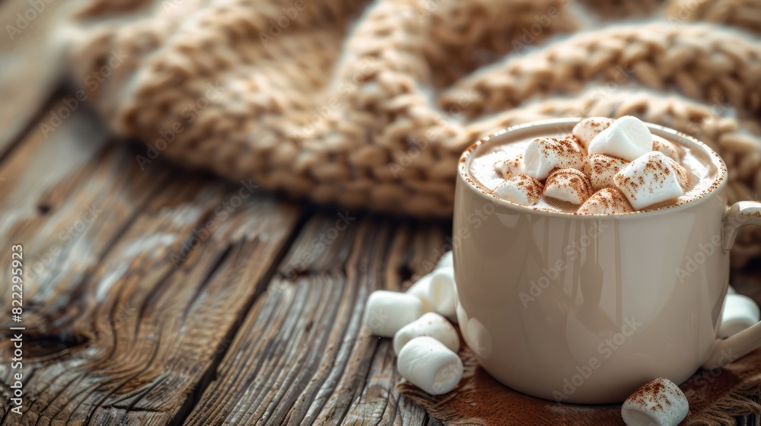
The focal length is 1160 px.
[request] how far the mug rim located at (565,215) from point (664,329)
Measure in cm. Digits only.
[reply] 5.0
[request] Compare the depth of the mug rim and point (414,138); which is closer to the camera?
[reply] mug rim
[request] Camera distance of point (384,169) (cm)? Digits only.
[reply] 49.1
[request] What's the z-distance of point (64,298) from the camera (cm)? Digits only.
[reply] 45.8
[request] Report the depth value at point (664,329). Measure in cm. Digits only.
[reply] 35.6
[request] Please compute the straight-line distance between point (64,298) and point (414,138). Measure in cm. Digits only.
[reply] 15.5
